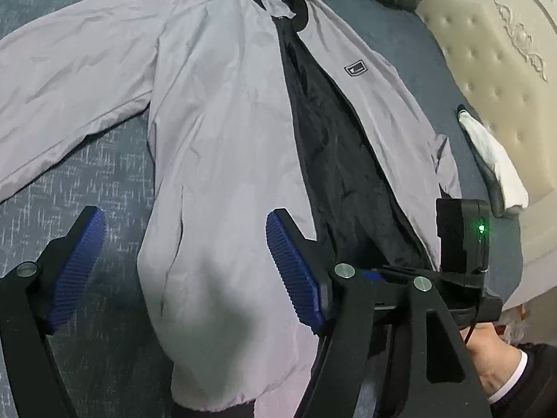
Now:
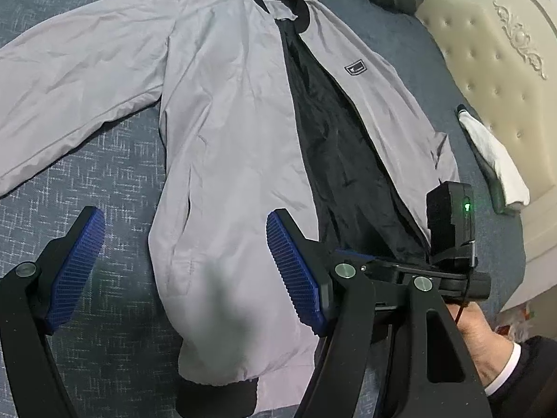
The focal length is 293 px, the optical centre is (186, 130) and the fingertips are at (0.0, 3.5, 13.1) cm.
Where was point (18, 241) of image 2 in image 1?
[0, 262]
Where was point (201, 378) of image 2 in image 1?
[199, 404]
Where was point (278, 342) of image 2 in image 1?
[276, 361]
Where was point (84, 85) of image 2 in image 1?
[67, 94]
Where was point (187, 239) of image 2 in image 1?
[180, 263]
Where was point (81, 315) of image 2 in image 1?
[68, 338]
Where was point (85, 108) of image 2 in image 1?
[67, 119]
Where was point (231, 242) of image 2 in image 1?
[224, 263]
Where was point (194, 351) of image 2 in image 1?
[190, 376]
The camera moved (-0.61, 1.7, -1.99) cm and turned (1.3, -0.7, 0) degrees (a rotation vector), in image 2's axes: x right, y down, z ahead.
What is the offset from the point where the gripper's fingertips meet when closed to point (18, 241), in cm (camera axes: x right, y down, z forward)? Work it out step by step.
Match in image 1: (0, 262)
Lens distortion: too large to triangulate
Depth by eye ≈ 19.5 cm
Right of the camera ≈ -13.5 cm
Down from the camera ≈ 8.9 cm
Offset = (right, down, depth) − fingertips = (-13.5, 8.9, 19.5) − (0.0, 3.5, 13.1) = (-13.5, 5.4, 6.4) cm
Would the fingertips close on that exact spot? no
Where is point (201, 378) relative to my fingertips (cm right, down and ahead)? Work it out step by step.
Match in image 1: (199, 404)
Lens distortion: too large to triangulate
Depth by eye ≈ 16.5 cm
Right of the camera ≈ 1.2 cm
Down from the camera ≈ 19.1 cm
Offset = (right, down, depth) − fingertips = (1.2, 19.1, 16.5) − (0.0, 3.5, 13.1) = (1.2, 15.6, 3.4) cm
Would the fingertips close on that exact spot? no
